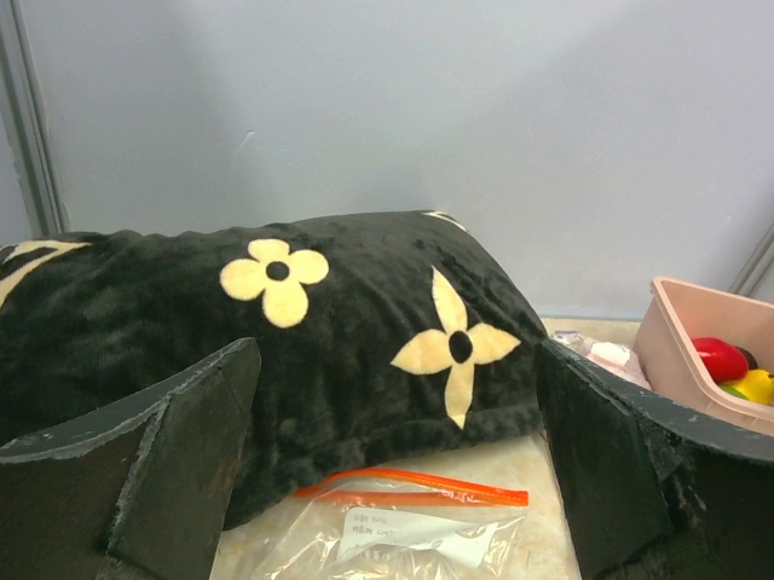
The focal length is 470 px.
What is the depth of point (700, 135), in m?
0.753
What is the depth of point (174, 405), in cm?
9.4
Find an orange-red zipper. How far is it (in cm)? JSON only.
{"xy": [455, 492], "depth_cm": 40.9}
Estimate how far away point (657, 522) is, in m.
0.078
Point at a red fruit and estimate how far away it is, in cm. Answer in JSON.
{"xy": [727, 365], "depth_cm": 63.9}
